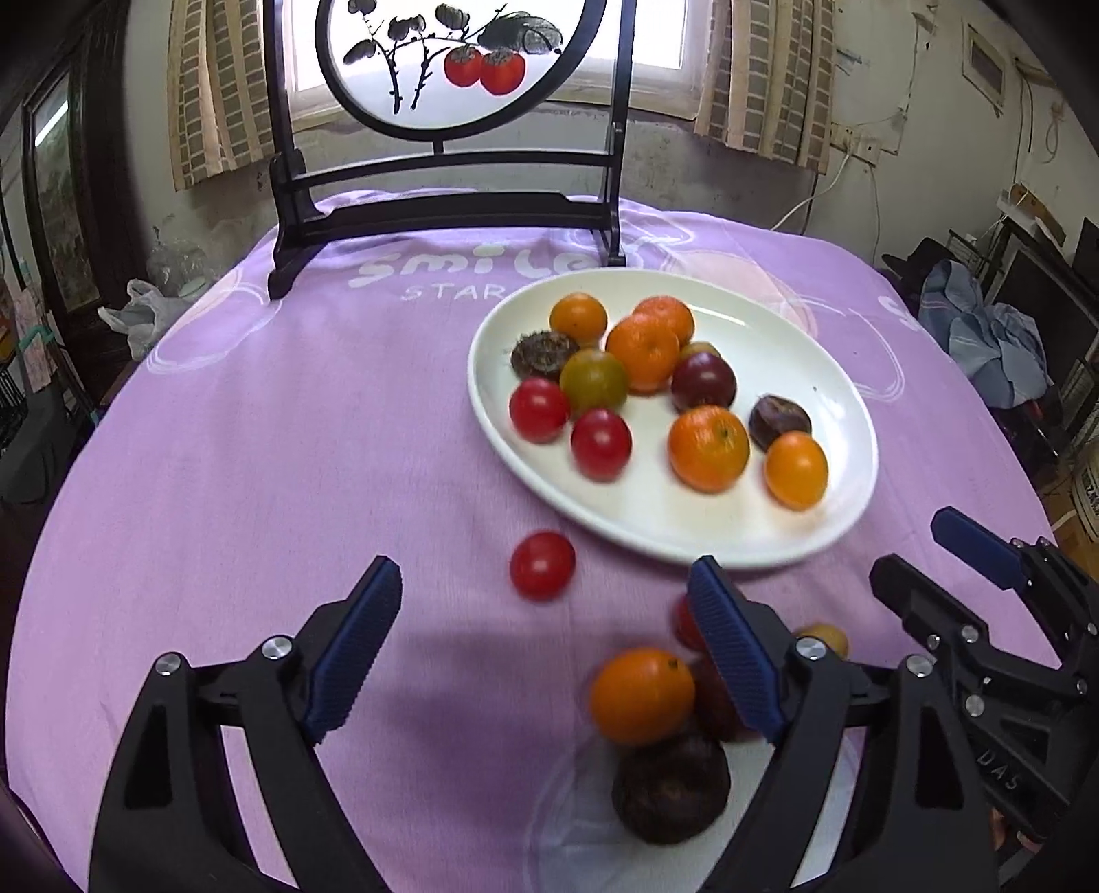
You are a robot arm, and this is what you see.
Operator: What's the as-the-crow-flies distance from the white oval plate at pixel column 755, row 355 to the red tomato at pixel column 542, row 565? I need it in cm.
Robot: Just about 23.3 centimeters.
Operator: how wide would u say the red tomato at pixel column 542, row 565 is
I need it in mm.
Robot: It measures about 26 millimeters.
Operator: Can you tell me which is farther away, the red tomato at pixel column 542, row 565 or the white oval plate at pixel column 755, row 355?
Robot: That would be the white oval plate.
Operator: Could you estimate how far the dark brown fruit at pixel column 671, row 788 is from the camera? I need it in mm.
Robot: 108 millimeters from the camera.
